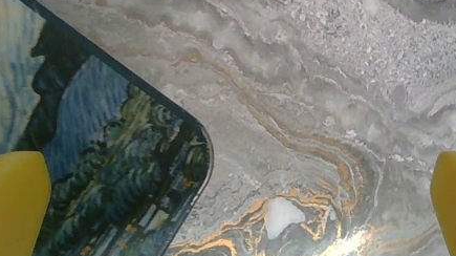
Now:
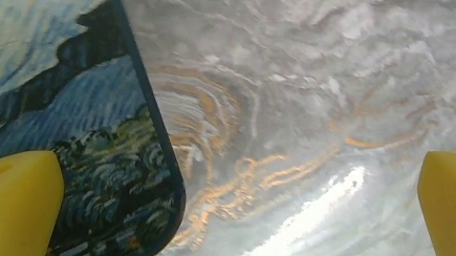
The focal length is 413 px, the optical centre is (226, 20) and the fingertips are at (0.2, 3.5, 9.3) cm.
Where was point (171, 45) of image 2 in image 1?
[323, 117]
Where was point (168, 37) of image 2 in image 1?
[321, 109]
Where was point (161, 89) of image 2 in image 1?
[311, 153]
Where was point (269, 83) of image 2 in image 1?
[392, 161]
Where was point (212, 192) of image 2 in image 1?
[339, 249]
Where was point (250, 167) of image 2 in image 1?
[370, 232]
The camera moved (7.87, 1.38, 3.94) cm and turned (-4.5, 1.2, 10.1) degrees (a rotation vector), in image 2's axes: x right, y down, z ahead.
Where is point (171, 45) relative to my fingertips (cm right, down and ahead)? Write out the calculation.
Same point in image 1: (323, 117)
Lens distortion: small
With the camera's turn undone = (323, 117) rotated by (4.5, -1.2, -10.1) degrees = (325, 66)
Shift in x = 325 - 171 = 154 px
Pixels from centre = 325 - 226 = 99 px
Depth = (focal length · move right - pixels from centre · move ahead) / shift = (413 · 7.87 - 99 · 3.94) / 154 = (3250.31 - 390.06) / 154 = 2860.25 / 154 = 18.6 cm
Right of the camera = (x - centre x) · depth / focal length = (171 - 226) · 18.6 / 413 = -2.5 cm
Down from the camera = (y - centre y) · depth / focal length = (45 - 20) · 18.6 / 413 = 1.1 cm
From the fingertips = (right, down, depth) - fingertips = (-2.5, 1.1, 18.6) - (0.2, 3.5, 9.3) = (-2.7, -2.4, 9.3) cm
Is that point where the fingertips would close? no
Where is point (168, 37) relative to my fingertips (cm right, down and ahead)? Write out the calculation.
Same point in image 1: (321, 109)
Lens distortion: small
With the camera's turn undone = (321, 109) rotated by (4.5, -1.2, -10.1) degrees = (322, 58)
Shift in x = 322 - 168 = 154 px
Pixels from centre = 322 - 226 = 96 px
Depth = (focal length · move right - pixels from centre · move ahead) / shift = (413 · 7.87 - 96 · 3.94) / 154 = (3250.31 - 378.24) / 154 = 2872.07 / 154 = 18.6 cm
Right of the camera = (x - centre x) · depth / focal length = (168 - 226) · 18.6 / 413 = -2.6 cm
Down from the camera = (y - centre y) · depth / focal length = (37 - 20) · 18.6 / 413 = 0.8 cm
From the fingertips = (right, down, depth) - fingertips = (-2.6, 0.8, 18.6) - (0.2, 3.5, 9.3) = (-2.8, -2.7, 9.3) cm
Is that point where the fingertips would close? no
